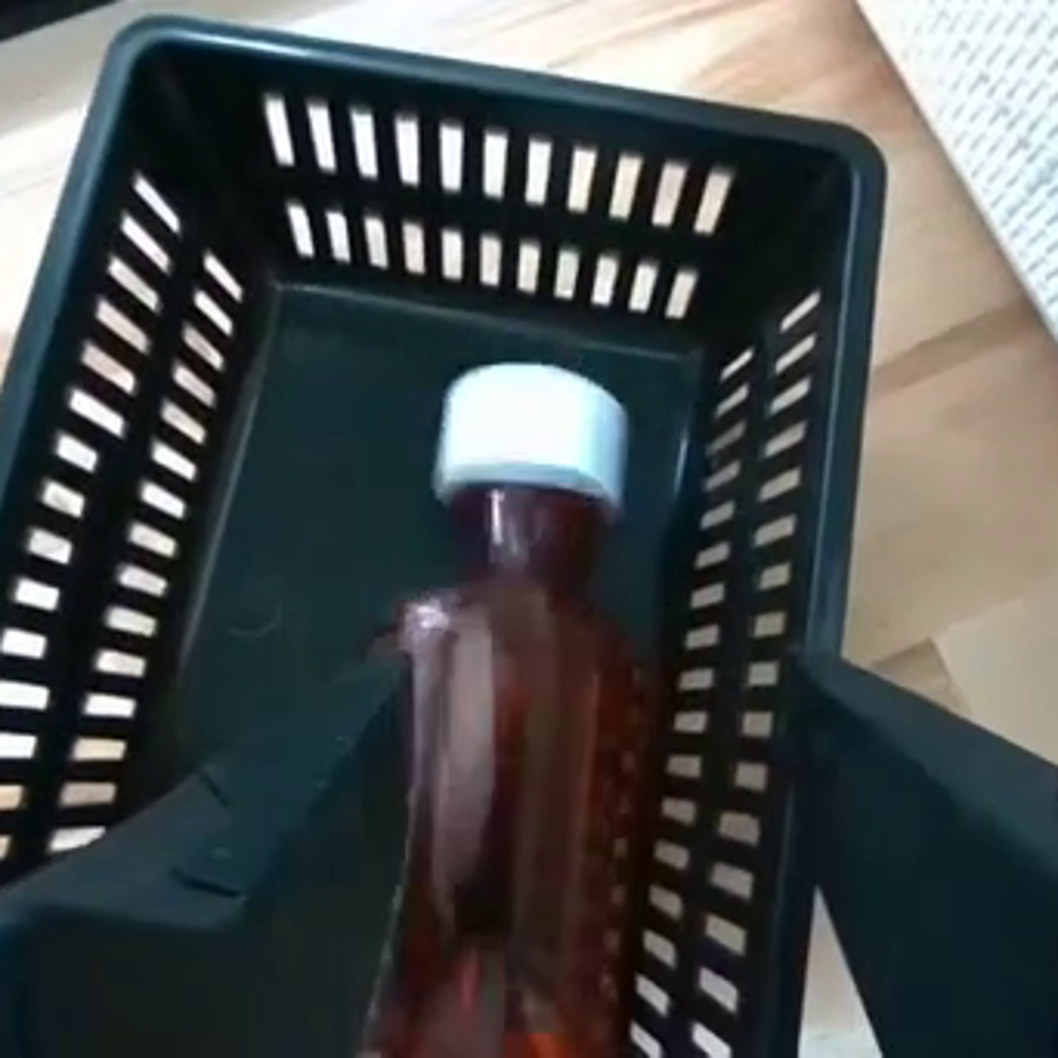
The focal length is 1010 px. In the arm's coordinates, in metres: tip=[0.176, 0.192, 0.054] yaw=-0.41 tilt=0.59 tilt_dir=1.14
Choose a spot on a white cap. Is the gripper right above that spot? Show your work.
White cap: at (533, 431)
Spot straight below the gripper: (587, 700)
Offset right in the picture ≈ -0.006 m
Offset up in the picture ≈ 0.038 m
Picture right, in the arm's axes = (cos(yaw), sin(yaw)) = (cos(-0.41), sin(-0.41)) = (0.917, -0.399)
Picture up, in the arm's axes = (-sin(yaw), cos(yaw)) = (0.399, 0.917)
Move = offset right × picture right + offset up × picture up = -0.006 × (0.917, -0.399) + 0.038 × (0.399, 0.917) = (0.010, 0.037) m
Target = tip + move = (0.176, 0.192) + (0.010, 0.037) = (0.186, 0.229) m
Distance to move = √(0.010² + 0.037²) = 0.038 m
Lined up (within 0.02 m)? 0.038 ≥ 0.02, so no
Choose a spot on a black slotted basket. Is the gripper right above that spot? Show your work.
Black slotted basket: at (106, 567)
Spot straight below the gripper: (587, 700)
Offset right in the picture ≈ -0.071 m
Offset up in the picture ≈ 0.021 m
Picture right, in the arm's axes = (cos(yaw), sin(yaw)) = (cos(-0.41), sin(-0.41)) = (0.917, -0.399)
Picture up, in the arm's axes = (-sin(yaw), cos(yaw)) = (0.399, 0.917)
Move = offset right × picture right + offset up × picture up = -0.071 × (0.917, -0.399) + 0.021 × (0.399, 0.917) = (-0.057, 0.048) m
Target = tip + move = (0.176, 0.192) + (-0.057, 0.048) = (0.119, 0.240) m
Distance to move = √((-0.057)² + 0.048²) = 0.075 m
Lined up (within 0.02 m)? 0.075 ≥ 0.02, so no
